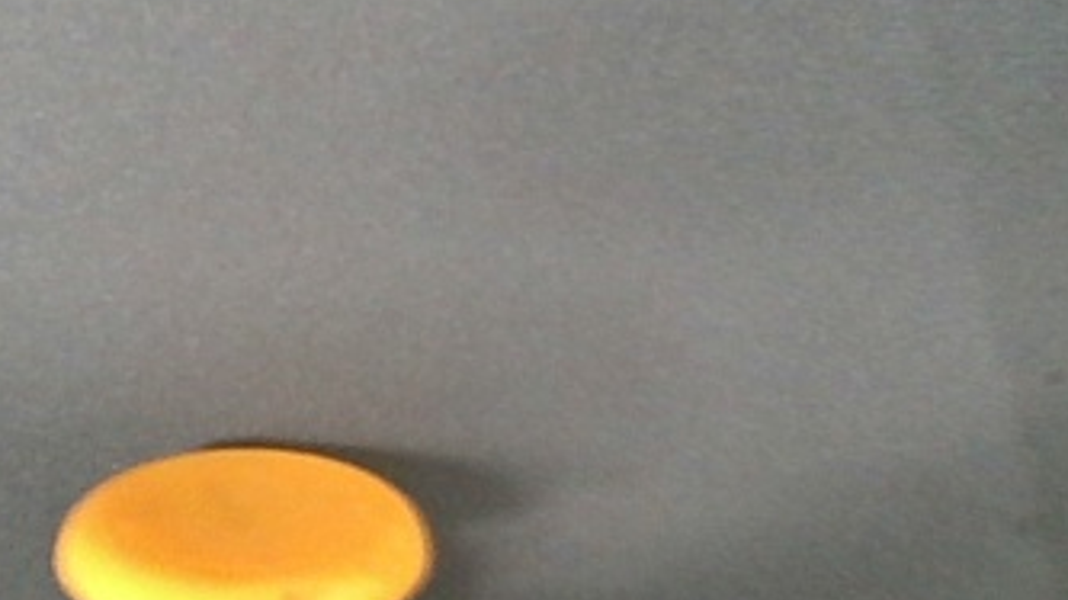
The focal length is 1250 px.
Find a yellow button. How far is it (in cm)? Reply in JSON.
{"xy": [222, 550], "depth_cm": 13.0}
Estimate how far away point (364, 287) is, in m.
0.149
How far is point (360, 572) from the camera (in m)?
0.130
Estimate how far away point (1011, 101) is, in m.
0.142
